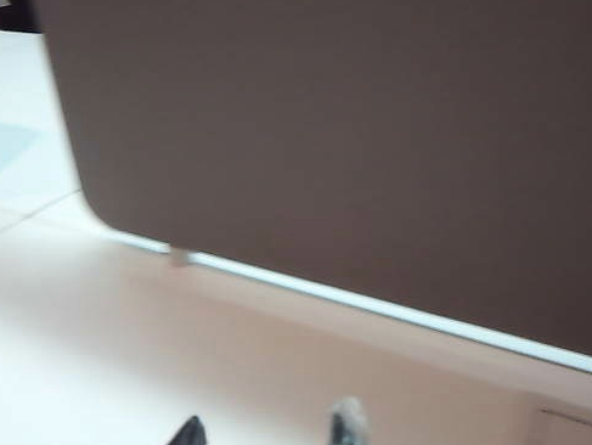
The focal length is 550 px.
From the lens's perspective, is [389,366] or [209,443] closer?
[209,443]

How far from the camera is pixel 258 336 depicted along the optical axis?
16.52 inches

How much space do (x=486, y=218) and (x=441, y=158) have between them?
0.048m

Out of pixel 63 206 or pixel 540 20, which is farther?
pixel 63 206

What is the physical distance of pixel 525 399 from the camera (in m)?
0.353

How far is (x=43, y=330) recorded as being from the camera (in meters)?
0.440

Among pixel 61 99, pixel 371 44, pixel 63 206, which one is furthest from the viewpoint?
pixel 63 206

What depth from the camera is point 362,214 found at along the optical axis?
384mm

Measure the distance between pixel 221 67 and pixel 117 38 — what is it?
0.294 ft

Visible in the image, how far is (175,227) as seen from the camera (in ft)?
1.576

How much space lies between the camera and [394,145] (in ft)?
1.140

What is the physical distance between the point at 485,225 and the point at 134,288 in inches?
11.65

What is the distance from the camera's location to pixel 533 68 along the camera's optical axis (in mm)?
288

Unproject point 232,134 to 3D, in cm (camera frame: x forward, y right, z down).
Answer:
(40.3, -4.6, -6.4)

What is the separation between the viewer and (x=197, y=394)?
0.374 m

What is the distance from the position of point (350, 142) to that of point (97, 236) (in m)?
0.312

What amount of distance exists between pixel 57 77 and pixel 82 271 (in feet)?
0.556

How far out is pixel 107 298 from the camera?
0.470m

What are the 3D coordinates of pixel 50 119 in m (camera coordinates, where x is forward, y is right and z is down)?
(0.880, -0.382, -0.161)

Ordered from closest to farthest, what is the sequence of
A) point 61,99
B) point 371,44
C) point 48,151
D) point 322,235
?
1. point 371,44
2. point 322,235
3. point 61,99
4. point 48,151

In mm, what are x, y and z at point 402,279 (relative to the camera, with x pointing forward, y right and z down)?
(395, 77, 41)

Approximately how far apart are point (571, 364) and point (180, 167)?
322 mm

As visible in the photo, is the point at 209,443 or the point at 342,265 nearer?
the point at 209,443
